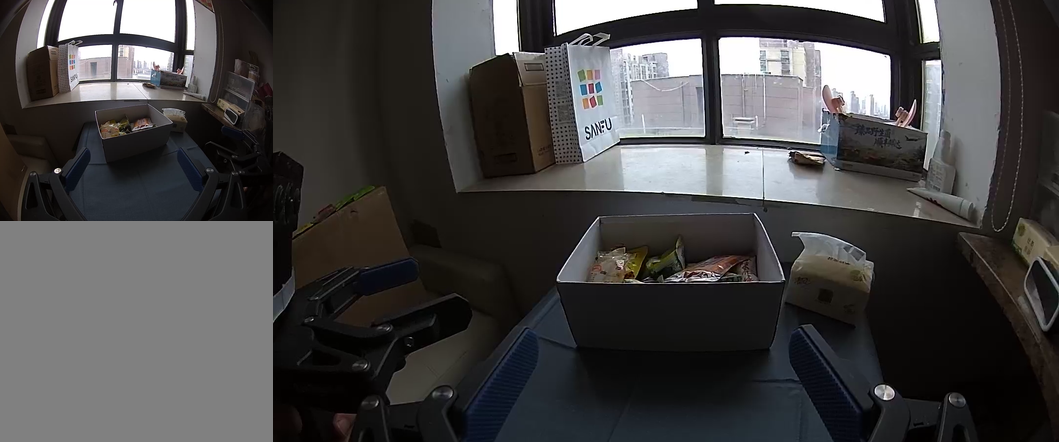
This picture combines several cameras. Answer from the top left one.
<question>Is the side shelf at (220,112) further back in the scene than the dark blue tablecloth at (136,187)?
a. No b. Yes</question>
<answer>b</answer>
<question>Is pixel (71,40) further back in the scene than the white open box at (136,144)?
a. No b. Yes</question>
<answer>b</answer>
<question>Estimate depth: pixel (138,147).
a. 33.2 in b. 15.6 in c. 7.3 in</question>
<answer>b</answer>
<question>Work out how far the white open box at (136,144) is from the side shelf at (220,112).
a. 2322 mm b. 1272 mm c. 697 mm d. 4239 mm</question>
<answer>c</answer>
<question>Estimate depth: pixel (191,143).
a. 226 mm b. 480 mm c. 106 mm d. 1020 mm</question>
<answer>b</answer>
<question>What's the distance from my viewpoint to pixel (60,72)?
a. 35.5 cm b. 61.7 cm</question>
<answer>b</answer>
